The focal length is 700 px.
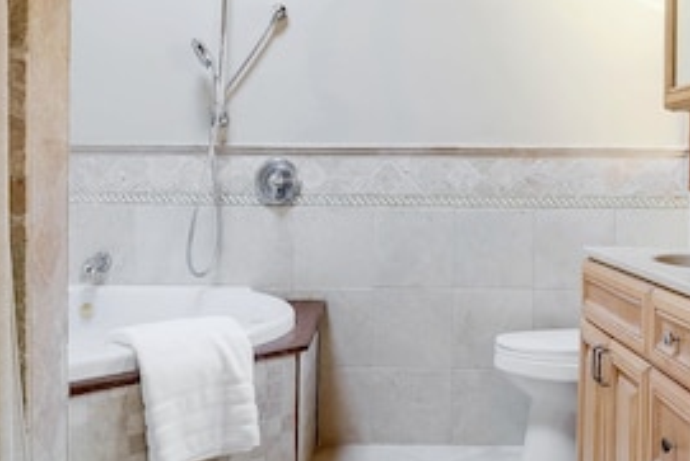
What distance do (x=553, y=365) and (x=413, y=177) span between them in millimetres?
901

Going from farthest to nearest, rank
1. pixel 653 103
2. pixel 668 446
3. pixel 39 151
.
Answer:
pixel 653 103, pixel 668 446, pixel 39 151

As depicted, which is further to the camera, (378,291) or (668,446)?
(378,291)

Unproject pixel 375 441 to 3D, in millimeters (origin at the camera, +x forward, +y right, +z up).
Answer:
(2818, 133, -828)

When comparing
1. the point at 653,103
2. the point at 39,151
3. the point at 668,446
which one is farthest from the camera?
the point at 653,103

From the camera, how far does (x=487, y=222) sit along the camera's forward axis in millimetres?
2757

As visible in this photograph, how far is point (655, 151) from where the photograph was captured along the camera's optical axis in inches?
107

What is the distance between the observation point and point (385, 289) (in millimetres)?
2786

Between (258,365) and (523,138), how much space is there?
4.59 feet

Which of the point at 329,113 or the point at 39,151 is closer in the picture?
the point at 39,151

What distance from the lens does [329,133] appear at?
2.77m

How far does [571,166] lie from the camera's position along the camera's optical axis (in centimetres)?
273

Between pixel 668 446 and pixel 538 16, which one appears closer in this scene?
pixel 668 446

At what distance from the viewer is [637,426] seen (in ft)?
5.62

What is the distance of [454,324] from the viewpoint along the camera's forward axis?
2775 mm

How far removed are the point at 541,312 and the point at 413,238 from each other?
0.58 m

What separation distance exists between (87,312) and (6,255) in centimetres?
184

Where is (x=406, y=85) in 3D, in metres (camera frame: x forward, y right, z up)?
(2.75, 0.25, 0.58)

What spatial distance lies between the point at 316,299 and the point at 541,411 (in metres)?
0.94

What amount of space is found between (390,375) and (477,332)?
1.25ft

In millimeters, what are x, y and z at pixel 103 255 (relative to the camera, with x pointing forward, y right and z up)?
(2814, -929, -92)

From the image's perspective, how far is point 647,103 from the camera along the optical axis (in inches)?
107

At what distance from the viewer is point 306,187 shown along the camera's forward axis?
2.78 metres
